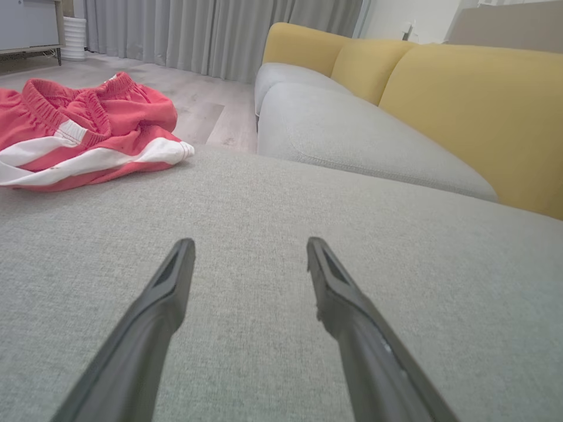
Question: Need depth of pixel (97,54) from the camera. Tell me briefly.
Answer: From the lens, pixel (97,54) is about 313.8 cm away.

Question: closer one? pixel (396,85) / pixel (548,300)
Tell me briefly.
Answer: Between pixel (396,85) and pixel (548,300), the one closer to the camera is pixel (548,300).

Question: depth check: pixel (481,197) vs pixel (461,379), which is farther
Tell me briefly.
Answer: Seen from the camera, of pixel (481,197) and pixel (461,379) the further one is pixel (481,197).

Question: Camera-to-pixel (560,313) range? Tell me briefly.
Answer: Looking through the camera, pixel (560,313) is about 26.8 cm away.

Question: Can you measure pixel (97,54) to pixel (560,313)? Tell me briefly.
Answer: The actual distance between pixel (97,54) and pixel (560,313) is close to 420.1 cm.

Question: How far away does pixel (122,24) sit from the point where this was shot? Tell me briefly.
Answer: The camera is separated from pixel (122,24) by 311.5 cm.

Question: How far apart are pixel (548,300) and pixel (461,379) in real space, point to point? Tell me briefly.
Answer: As the crow flies, pixel (548,300) to pixel (461,379) is 16.3 cm.

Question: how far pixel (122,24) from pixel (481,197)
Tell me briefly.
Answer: A straight line from pixel (122,24) to pixel (481,197) would be 392.5 cm long.

